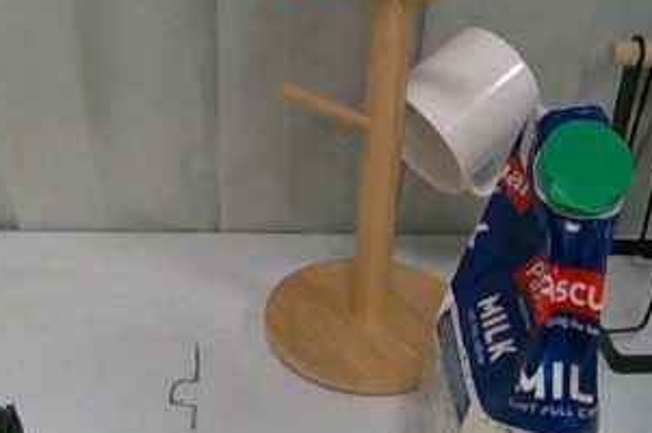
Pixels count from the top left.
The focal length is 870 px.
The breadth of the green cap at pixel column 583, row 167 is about 3 centimeters.
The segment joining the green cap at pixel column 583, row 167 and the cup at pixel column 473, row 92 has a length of 19 centimeters.
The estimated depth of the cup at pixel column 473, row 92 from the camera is 46 centimeters.
